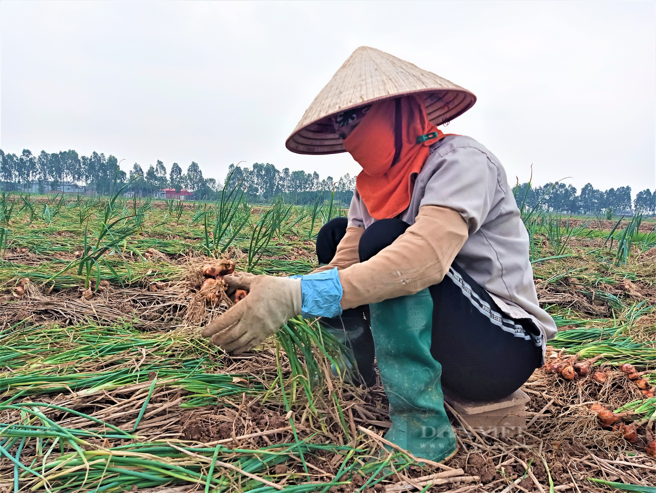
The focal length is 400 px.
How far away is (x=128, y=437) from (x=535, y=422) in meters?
1.17

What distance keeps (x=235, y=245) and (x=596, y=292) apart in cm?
249

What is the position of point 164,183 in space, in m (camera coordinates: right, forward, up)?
(-12.41, 30.34, 4.78)

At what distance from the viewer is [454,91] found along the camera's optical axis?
1.22m

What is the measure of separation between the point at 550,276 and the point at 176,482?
2.78 m

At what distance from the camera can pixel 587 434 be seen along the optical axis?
45.1 inches

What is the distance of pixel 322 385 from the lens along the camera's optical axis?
3.68 feet

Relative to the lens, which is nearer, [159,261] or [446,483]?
[446,483]

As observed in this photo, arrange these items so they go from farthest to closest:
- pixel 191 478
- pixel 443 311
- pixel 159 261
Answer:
pixel 159 261 → pixel 443 311 → pixel 191 478

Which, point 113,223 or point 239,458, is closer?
point 239,458

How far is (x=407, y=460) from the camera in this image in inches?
38.3

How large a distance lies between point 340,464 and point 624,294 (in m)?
2.58

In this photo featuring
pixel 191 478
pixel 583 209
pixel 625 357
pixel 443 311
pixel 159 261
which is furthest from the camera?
pixel 583 209

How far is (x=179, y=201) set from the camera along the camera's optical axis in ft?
17.1

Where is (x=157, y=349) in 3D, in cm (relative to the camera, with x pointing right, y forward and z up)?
(-63, 147, -38)

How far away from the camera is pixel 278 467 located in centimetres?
90

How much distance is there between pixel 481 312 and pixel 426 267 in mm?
234

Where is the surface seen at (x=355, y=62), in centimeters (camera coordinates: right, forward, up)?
(8, 125, 58)

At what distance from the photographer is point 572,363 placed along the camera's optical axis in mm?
1562

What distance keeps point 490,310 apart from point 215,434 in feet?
2.55

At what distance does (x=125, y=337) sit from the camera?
1537 millimetres

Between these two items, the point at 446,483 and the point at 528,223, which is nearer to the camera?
the point at 446,483

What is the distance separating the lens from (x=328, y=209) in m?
4.42
